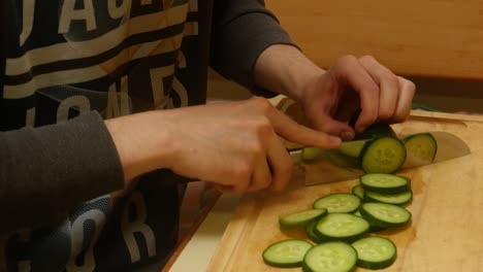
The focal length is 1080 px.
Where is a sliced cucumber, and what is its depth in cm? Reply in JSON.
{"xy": [286, 252], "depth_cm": 95.2}
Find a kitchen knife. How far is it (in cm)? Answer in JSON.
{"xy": [350, 164], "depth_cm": 110.2}
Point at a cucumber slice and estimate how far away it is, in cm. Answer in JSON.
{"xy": [384, 214], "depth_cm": 99.1}
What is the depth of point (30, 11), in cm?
97.5
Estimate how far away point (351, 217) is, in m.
0.99
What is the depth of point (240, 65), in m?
1.23
